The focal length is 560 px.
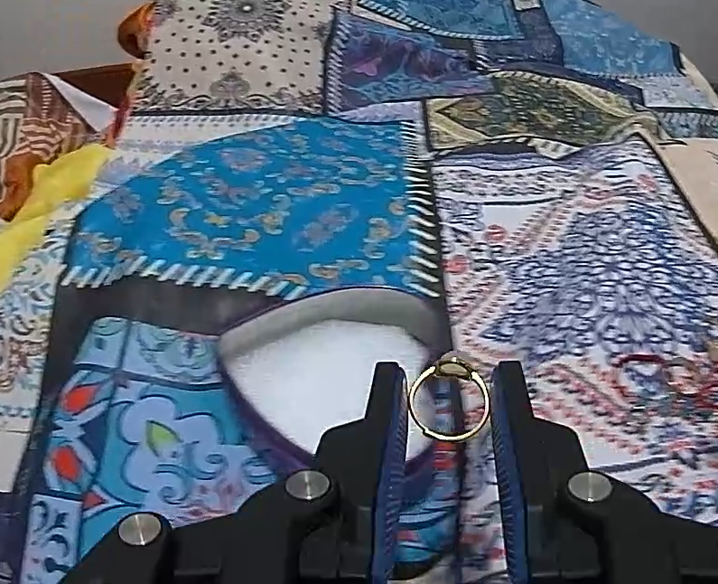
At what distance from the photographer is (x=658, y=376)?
8.28 inches

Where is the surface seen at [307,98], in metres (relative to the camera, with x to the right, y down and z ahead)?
(-0.060, -0.208, 0.580)

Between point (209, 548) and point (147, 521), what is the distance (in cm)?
1.0

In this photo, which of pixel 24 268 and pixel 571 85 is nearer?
pixel 24 268

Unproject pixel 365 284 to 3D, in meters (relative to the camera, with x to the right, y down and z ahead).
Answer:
(0.003, -0.004, 0.310)

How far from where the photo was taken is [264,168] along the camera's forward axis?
0.38 metres

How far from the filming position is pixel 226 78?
574mm

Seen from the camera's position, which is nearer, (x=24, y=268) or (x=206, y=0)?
(x=24, y=268)

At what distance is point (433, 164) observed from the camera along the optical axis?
0.38 metres

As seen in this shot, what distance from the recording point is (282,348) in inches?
9.76

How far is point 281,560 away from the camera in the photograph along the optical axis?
69 mm

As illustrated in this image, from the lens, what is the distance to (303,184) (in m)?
0.37

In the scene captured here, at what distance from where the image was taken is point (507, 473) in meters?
0.09

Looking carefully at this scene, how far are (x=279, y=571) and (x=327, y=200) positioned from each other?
299mm

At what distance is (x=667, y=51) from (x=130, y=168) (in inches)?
30.06

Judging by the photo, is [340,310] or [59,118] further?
[59,118]

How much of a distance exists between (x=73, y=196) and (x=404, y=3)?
0.54 metres
